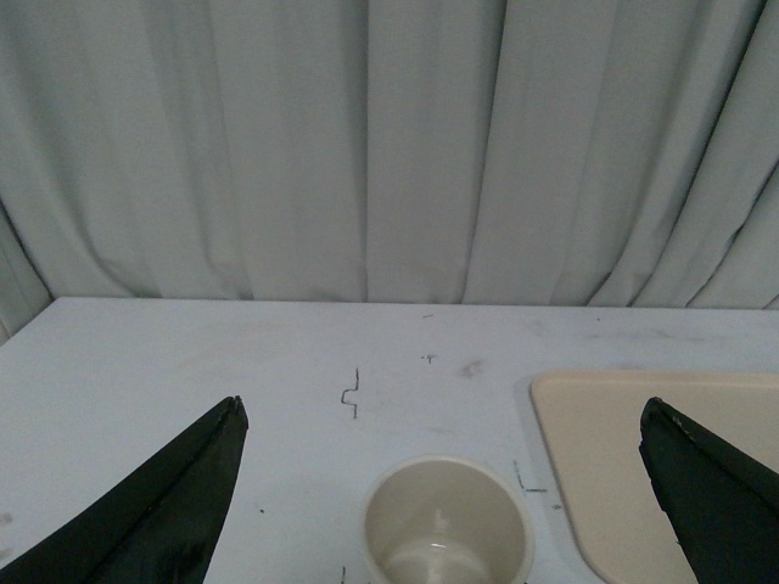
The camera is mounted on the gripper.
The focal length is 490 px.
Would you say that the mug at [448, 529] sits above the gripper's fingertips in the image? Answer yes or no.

No

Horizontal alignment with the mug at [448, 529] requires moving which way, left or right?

Right

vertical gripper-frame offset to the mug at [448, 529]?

0.237 metres down

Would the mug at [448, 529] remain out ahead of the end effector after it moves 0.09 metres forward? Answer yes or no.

Yes

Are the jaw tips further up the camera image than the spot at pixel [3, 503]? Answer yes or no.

Yes

